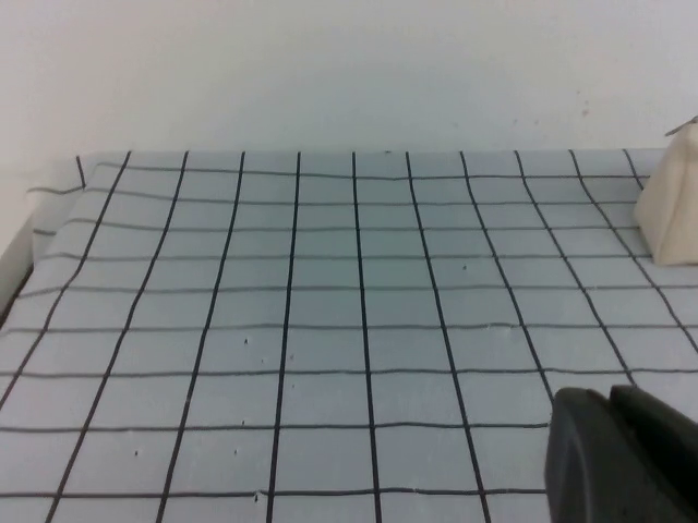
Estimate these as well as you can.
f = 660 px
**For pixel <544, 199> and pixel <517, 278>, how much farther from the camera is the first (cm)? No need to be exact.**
~9 cm

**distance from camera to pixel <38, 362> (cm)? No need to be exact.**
~38 cm

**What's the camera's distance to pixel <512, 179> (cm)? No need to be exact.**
~57 cm

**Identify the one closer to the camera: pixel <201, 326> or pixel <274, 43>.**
pixel <201, 326>

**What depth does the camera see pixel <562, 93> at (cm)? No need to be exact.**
~57 cm

